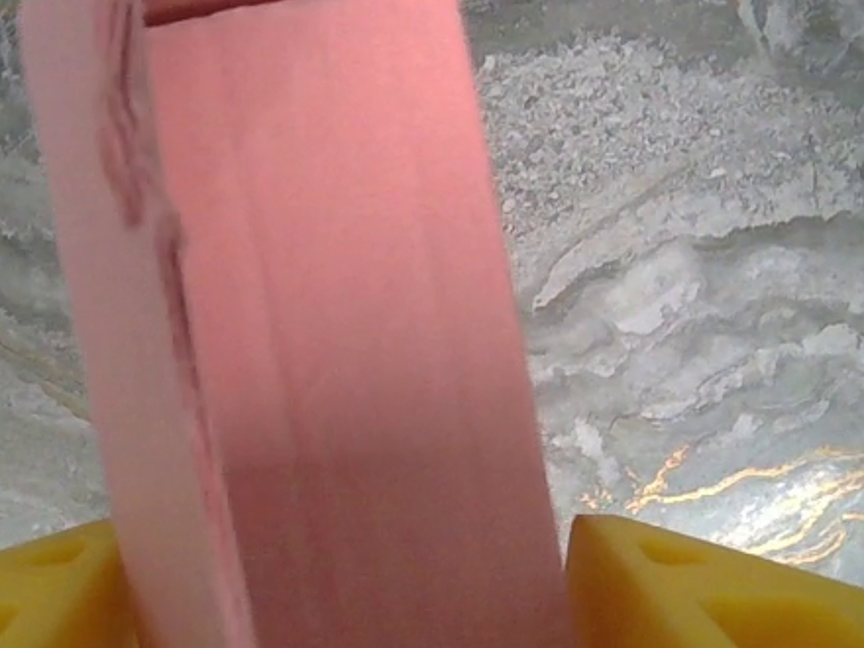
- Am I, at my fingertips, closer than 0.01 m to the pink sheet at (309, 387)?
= No
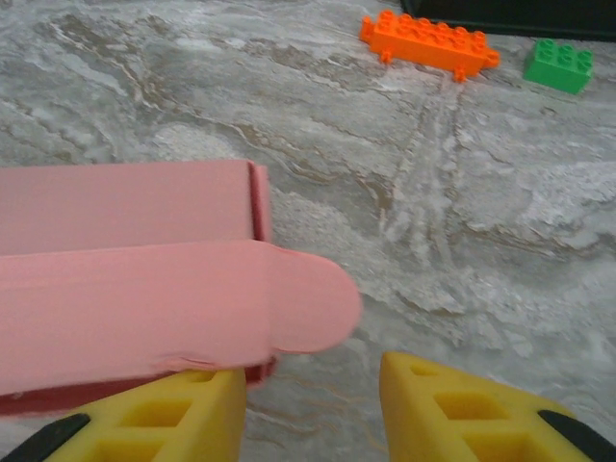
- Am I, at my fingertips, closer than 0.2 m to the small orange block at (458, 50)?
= No
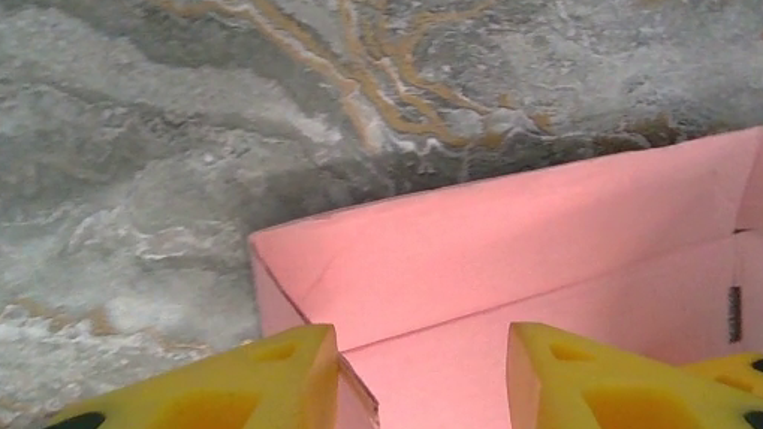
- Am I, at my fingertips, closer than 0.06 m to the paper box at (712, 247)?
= No
